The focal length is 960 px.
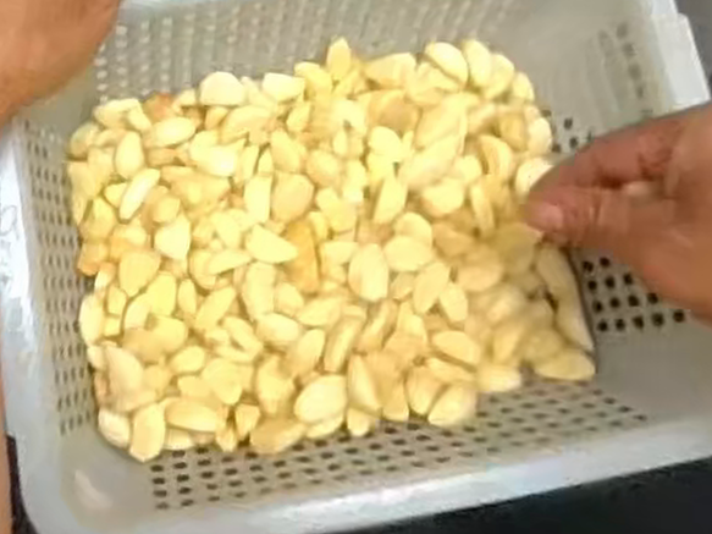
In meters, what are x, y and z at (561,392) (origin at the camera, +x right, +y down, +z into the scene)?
(0.091, 0.056, 0.491)

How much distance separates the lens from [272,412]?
462 millimetres

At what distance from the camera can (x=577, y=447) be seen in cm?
44.0

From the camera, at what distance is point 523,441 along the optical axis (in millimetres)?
448

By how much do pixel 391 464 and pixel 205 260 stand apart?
124mm

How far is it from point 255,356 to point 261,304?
24 millimetres

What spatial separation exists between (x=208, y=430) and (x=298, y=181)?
0.126 m

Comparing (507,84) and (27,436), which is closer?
(27,436)

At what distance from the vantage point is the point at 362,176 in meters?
0.484

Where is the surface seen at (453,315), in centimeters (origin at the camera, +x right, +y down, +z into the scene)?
(4.3, 2.1, 48.2)

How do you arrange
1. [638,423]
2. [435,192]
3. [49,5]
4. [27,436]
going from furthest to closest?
[435,192], [638,423], [27,436], [49,5]

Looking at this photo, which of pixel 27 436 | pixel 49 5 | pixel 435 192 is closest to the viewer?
pixel 49 5

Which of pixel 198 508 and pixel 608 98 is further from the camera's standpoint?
pixel 608 98

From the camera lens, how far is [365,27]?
18.64 inches

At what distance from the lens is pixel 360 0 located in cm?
45.3

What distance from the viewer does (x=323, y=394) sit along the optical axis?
45.5 centimetres

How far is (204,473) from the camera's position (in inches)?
17.35

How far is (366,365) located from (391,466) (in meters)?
0.053

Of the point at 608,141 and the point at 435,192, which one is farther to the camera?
the point at 435,192

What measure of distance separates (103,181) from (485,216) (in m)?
0.189

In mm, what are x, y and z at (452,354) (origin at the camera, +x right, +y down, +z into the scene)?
(43, 40, 488)

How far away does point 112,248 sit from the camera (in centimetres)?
45.9

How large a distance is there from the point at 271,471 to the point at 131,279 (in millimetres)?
109
